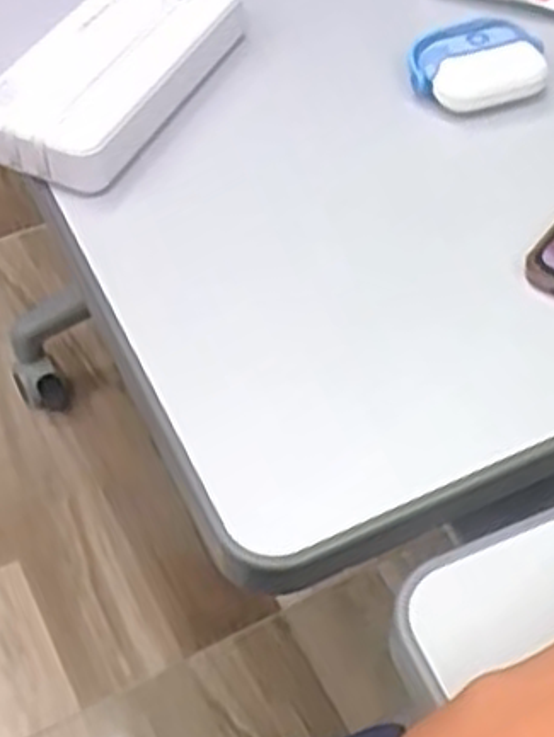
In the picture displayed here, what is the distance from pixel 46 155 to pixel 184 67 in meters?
0.08

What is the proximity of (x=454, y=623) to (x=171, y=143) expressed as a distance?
10.11 inches

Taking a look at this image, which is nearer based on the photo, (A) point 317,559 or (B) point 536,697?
(B) point 536,697

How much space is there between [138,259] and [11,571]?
0.63 m

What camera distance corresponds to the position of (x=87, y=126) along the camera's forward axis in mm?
478

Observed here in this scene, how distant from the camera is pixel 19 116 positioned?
0.48 meters

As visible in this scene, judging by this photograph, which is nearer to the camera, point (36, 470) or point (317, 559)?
point (317, 559)

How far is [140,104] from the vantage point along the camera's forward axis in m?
0.48

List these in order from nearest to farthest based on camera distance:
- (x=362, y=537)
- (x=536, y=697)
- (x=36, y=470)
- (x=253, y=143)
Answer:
(x=536, y=697) → (x=362, y=537) → (x=253, y=143) → (x=36, y=470)

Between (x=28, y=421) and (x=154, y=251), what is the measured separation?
0.69 m

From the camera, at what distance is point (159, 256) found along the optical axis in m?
0.52

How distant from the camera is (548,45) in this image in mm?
532

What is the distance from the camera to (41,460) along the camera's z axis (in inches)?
45.26

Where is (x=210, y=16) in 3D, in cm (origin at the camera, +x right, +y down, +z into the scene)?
(-3.2, -16.9, 51.5)

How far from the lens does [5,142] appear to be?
47.7 cm

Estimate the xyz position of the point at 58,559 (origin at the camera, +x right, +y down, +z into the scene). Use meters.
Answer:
(-0.210, 0.183, 1.076)

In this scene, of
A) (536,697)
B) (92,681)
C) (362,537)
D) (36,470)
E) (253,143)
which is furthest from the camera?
(36,470)

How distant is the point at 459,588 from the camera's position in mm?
375

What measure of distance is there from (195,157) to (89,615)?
0.64m

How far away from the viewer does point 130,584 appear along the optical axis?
105.9cm

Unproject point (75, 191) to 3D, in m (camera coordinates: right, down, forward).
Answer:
(-0.090, -0.080, 0.491)

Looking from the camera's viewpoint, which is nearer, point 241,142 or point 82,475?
point 241,142

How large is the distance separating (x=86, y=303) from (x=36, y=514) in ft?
0.71
